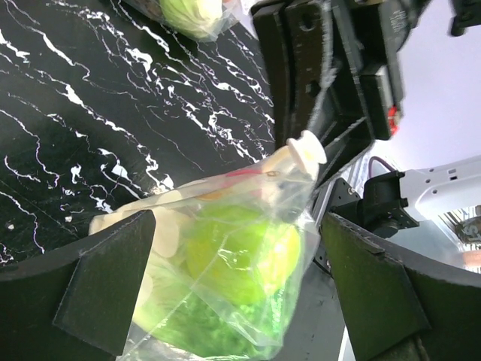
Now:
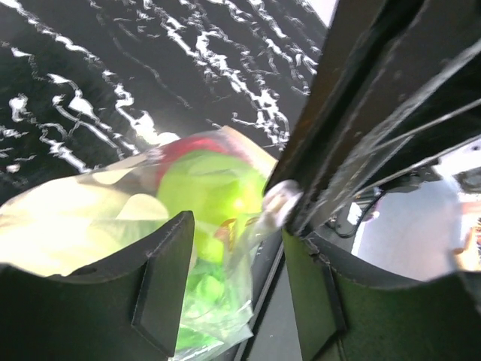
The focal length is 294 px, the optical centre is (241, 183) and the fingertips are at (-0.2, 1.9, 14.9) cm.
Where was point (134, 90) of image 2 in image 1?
[158, 158]
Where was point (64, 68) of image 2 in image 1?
[109, 143]
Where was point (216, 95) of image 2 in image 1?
[224, 160]
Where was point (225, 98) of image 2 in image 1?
[231, 162]
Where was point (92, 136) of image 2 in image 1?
[127, 194]
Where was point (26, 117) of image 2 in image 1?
[81, 180]
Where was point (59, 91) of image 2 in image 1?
[105, 160]
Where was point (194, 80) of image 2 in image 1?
[206, 148]
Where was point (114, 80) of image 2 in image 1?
[145, 151]
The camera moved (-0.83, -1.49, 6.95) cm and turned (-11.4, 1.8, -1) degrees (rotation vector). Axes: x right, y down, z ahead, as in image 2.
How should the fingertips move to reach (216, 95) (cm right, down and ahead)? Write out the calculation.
Match in image 1: (224, 160)
Lens distortion: small
With the camera's turn undone = (224, 160) rotated by (11.4, -1.8, 1) degrees = (215, 99)
Disparity in y = 99 - 95 = 4 px, too small to triangulate
Depth by eye ≈ 37.1 cm
Right of the camera = (x - centre x) * depth / focal length = (216 - 241) * 37.1 / 294 = -3.2 cm
Down from the camera = (y - centre y) * depth / focal length = (95 - 183) * 37.1 / 294 = -11.1 cm
Offset = (right, down, depth) - fingertips = (-3.2, -11.1, 37.1) - (-0.2, 1.9, 14.9) = (-3.0, -13.0, 22.2) cm
Would the fingertips close on that exact spot? no
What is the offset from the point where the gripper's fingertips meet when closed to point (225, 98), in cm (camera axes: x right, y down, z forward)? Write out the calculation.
Match in image 1: (231, 162)
Lens distortion: small
With the camera's turn undone = (231, 162) rotated by (11.4, -1.8, 1) degrees = (222, 101)
Disparity in x = 222 - 225 = -3 px, too small to triangulate
Depth by eye ≈ 37.8 cm
Right of the camera = (x - centre x) * depth / focal length = (225 - 241) * 37.8 / 294 = -2.1 cm
Down from the camera = (y - centre y) * depth / focal length = (98 - 183) * 37.8 / 294 = -10.9 cm
Offset = (right, down, depth) - fingertips = (-2.1, -10.9, 37.8) - (-0.2, 1.9, 14.9) = (-1.9, -12.8, 22.9) cm
Would the fingertips close on that exact spot? no
